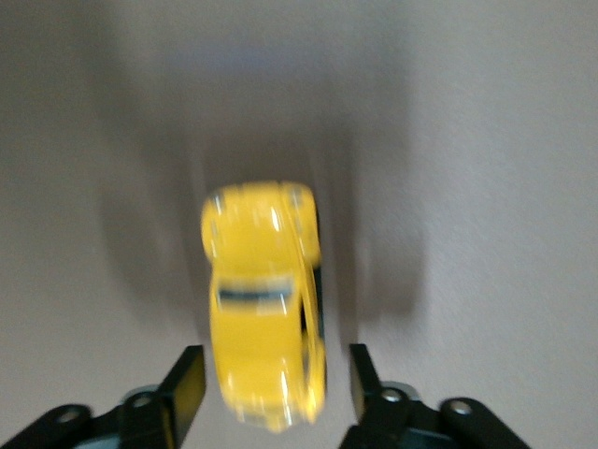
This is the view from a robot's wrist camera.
What's the range from the camera to the yellow beetle car at (265, 317) in metres? Tell me briefly. 0.128 meters.
Please determine whether the surface at (383, 371) is closer to the camera than the surface at (255, 19). Reply YES or NO. NO
Find the distance between the surface at (424, 380) and the camera. (in metres) Tell me briefly. Maybe 0.163 meters.
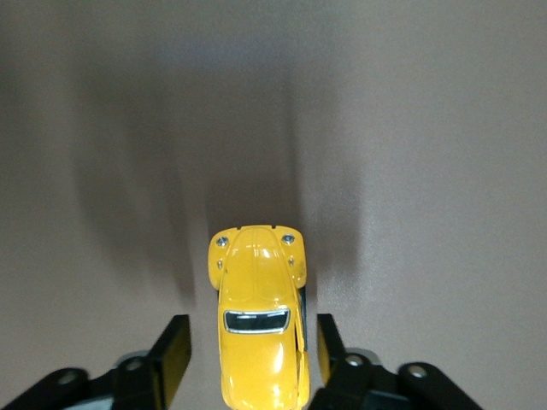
What's the range from the camera to the car at (257, 334) in metres? Tell me briefly. 0.143 meters.
Please determine whether the surface at (297, 361) is closer to the camera than the surface at (408, 304). Reply YES or NO. YES
Find the distance between the surface at (476, 357) and the camera. (in metres) Tell me briefly. Maybe 0.180 meters.
